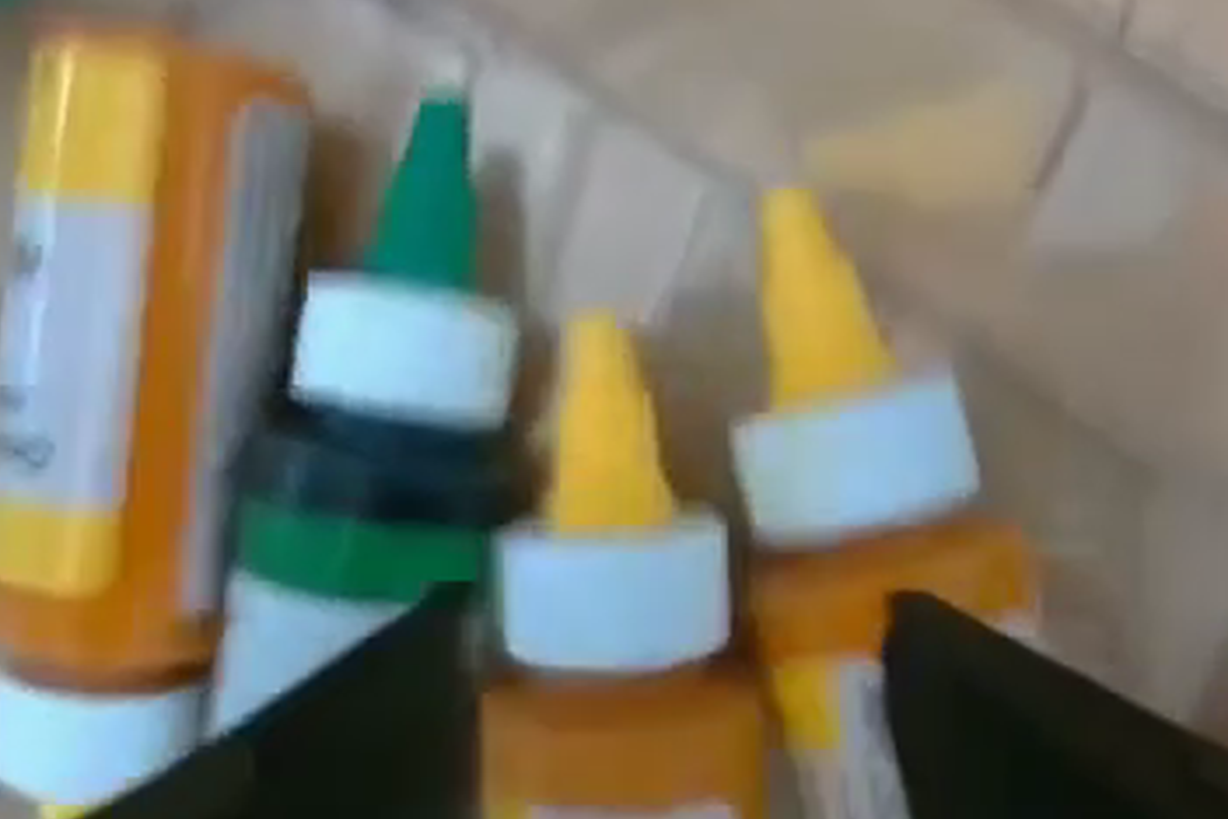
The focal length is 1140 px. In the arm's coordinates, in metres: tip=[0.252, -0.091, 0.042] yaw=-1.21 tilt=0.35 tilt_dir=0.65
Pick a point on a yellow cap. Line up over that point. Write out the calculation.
Yellow cap: pixel (614, 638)
Where the gripper would land: (677, 605)
Error right in the image: about -0.008 m
Error up in the image: about -0.003 m
Image right, in the arm's axes = (cos(yaw), sin(yaw)) = (cos(-1.21), sin(-1.21)) = (0.353, -0.936)
Image up, in the arm's axes = (-sin(yaw), cos(yaw)) = (0.936, 0.353)
Move = error right * image right + error up * image up = -0.008 * (0.353, -0.936) + (-0.003) * (0.936, 0.353) = (-0.006, 0.006) m
Target = tip + move = (0.252, -0.091) + (-0.006, 0.006) = (0.246, -0.085) m
Length of the move = sqrt((-0.006)^2 + 0.006^2) = 0.008 m
Lined up before the move (within 0.02 m)? 0.008 < 0.02, so yes
